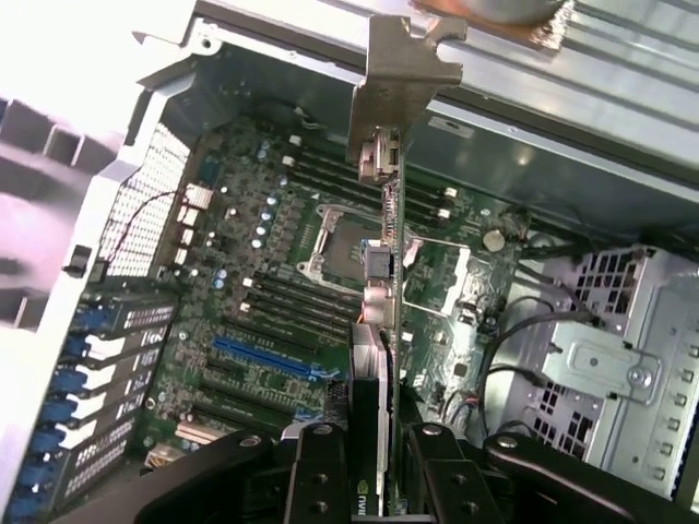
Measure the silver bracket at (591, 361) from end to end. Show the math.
True size ~ 8.4 cm
Edges: (552, 349), (657, 381)
Size in the image = sqrt((657 - 552)**2 + (381 - 349)**2) = 110 px
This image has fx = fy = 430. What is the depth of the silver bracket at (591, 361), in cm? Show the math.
Depth = focal length * true size / size in the image = 430 * 8.4 / 110 = 32.8 cm
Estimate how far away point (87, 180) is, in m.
0.41
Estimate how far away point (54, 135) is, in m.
0.37
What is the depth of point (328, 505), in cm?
7.3
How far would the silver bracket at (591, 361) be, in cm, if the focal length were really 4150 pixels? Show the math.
Depth = focal length * true size / size in the image = 4150 * 8.4 / 110 = 316.9 cm
